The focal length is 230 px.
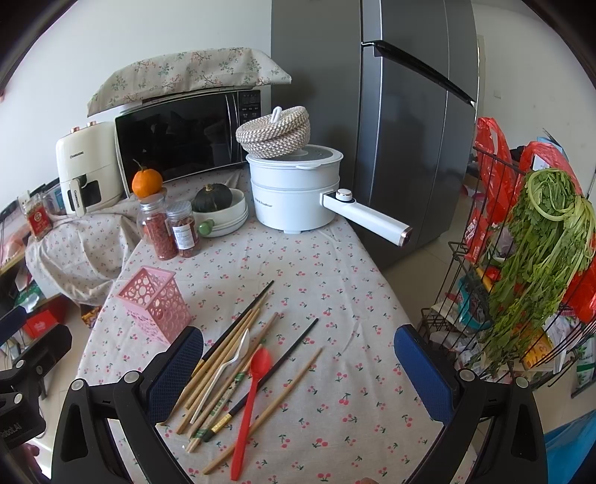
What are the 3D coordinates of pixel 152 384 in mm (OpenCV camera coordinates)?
(-52, 44, 60)

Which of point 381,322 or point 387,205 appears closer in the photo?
point 381,322

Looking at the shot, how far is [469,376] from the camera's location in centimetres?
6.0

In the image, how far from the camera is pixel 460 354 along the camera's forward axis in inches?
11.59

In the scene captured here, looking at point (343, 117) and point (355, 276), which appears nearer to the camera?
point (355, 276)

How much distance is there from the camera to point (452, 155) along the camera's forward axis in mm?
758

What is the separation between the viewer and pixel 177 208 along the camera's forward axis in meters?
0.420

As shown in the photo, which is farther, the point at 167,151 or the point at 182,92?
the point at 167,151

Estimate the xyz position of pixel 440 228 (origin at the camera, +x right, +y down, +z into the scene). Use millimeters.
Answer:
(746, -176, 1045)

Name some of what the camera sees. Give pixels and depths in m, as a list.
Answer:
- cherry-print tablecloth (335, 261): 0.475 m
- red spoon (250, 402): 0.237 m
- pink holder (157, 303): 0.265 m
- black chopstick (294, 346): 0.314 m
- white spoon (240, 351): 0.303 m

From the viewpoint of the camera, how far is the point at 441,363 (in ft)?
0.229

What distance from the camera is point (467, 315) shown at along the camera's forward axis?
0.302 m

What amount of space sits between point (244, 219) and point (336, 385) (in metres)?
0.444

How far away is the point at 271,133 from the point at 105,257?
637 mm

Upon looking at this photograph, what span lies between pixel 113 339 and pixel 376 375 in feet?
1.450

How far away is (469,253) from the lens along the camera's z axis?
0.312 metres

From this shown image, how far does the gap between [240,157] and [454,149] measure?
2.923 feet

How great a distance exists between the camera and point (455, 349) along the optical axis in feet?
1.012
